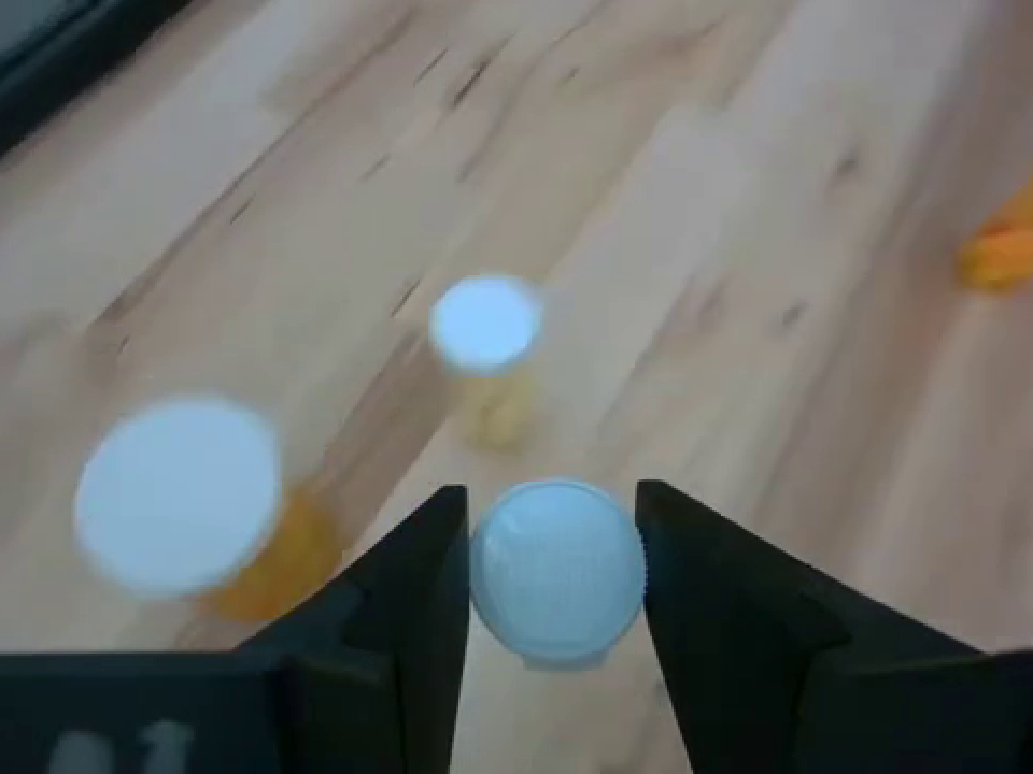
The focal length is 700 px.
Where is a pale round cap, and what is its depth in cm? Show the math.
Pixel: (175, 502)
Edge pixels: (76, 497), (278, 497)
Span in pixels = 278 − 76 = 202 px
Real span ≈ 4.5 cm
Depth = focal length × real span ÷ span in pixels = 700 × 4.5 ÷ 202 = 15.6 cm
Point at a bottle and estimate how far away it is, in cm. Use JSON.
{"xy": [487, 312], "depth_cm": 17.4}
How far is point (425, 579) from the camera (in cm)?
7.3
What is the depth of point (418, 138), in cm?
28.7
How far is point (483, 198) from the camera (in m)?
0.27
